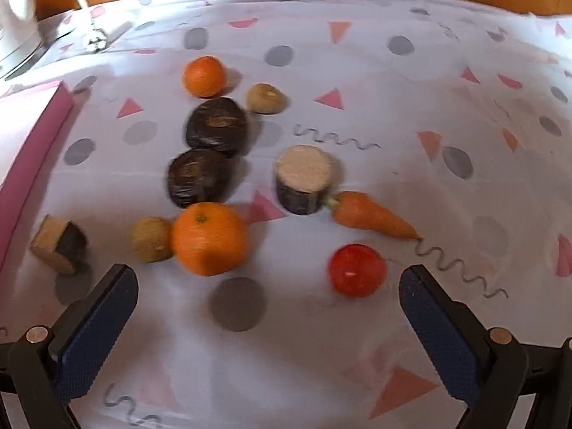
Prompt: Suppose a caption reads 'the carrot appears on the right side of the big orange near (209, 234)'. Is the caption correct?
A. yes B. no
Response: A.

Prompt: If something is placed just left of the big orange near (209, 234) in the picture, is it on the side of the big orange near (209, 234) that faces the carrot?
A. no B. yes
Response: A.

